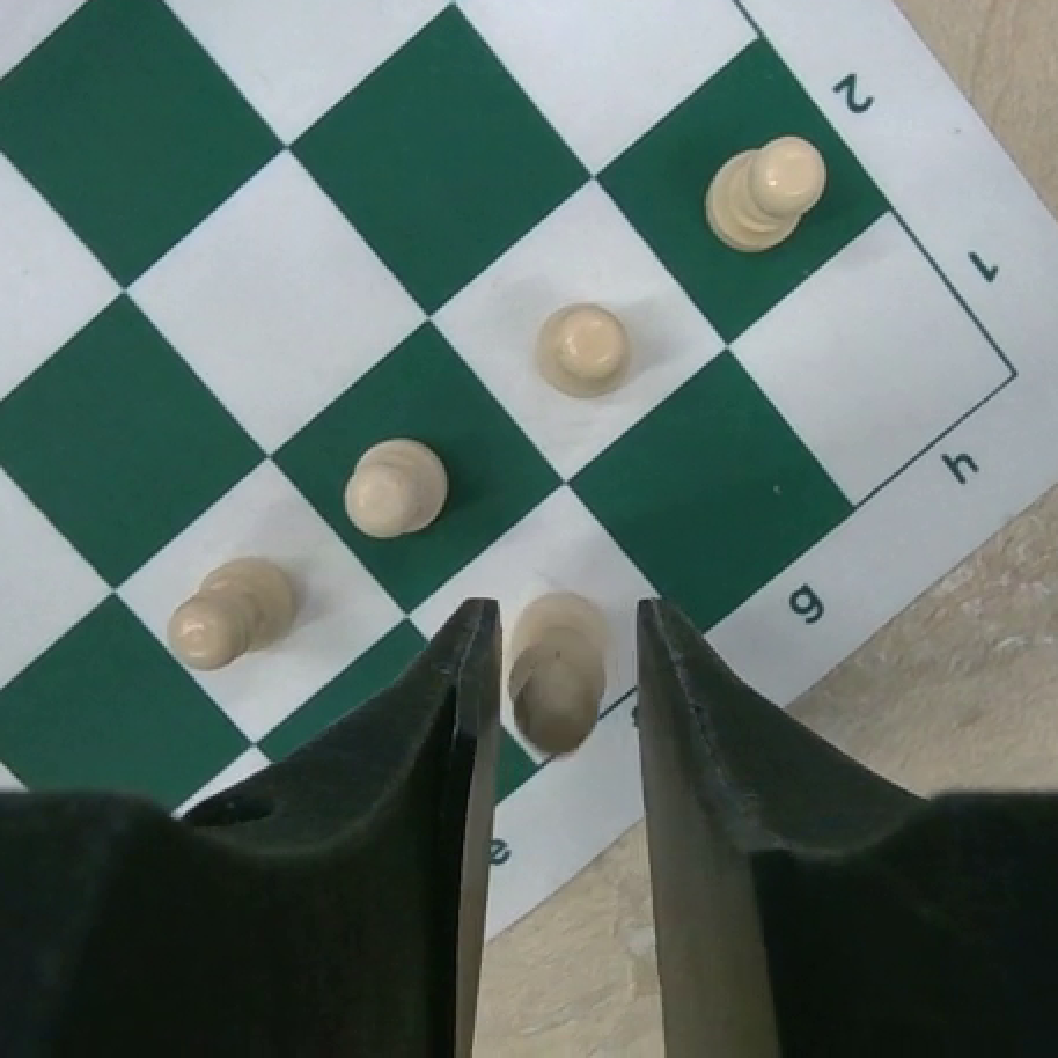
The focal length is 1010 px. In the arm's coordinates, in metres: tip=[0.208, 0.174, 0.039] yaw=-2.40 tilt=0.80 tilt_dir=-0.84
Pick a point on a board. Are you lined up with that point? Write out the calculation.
Board: at (79, 230)
Where the gripper would land if it went straight down: (569, 590)
Offset right in the picture ~ -0.082 m
Offset up in the picture ~ 0.062 m
Picture right, in the arm's axes = (cos(yaw), sin(yaw)) = (cos(-2.40), sin(-2.40)) = (-0.737, -0.675)
Picture up, in the arm's axes = (-sin(yaw), cos(yaw)) = (0.675, -0.737)
Move = offset right * picture right + offset up * picture up = -0.082 * (-0.737, -0.675) + 0.062 * (0.675, -0.737) = (0.102, 0.010) m
Target = tip + move = (0.208, 0.174) + (0.102, 0.010) = (0.310, 0.184) m
Distance to move = sqrt(0.102**2 + 0.010**2) = 0.102 m
Lined up (within 0.02 m)? 0.102 >= 0.02, so no
